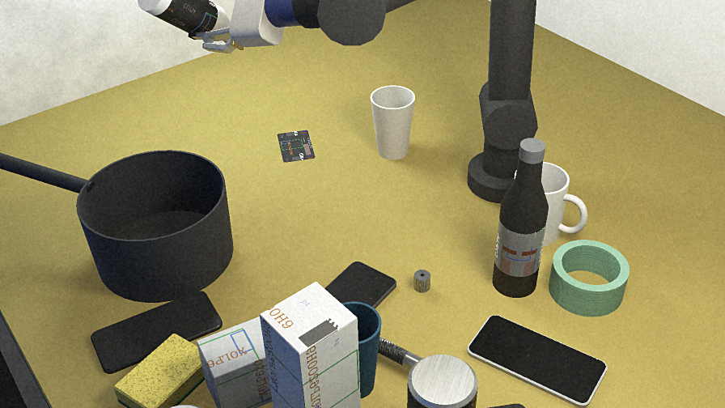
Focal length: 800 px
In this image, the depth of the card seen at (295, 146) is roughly 137 cm.
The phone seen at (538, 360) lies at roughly 99 cm from the camera.
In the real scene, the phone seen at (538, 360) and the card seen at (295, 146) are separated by 58 cm, point to point.
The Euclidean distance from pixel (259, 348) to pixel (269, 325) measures 14 cm.
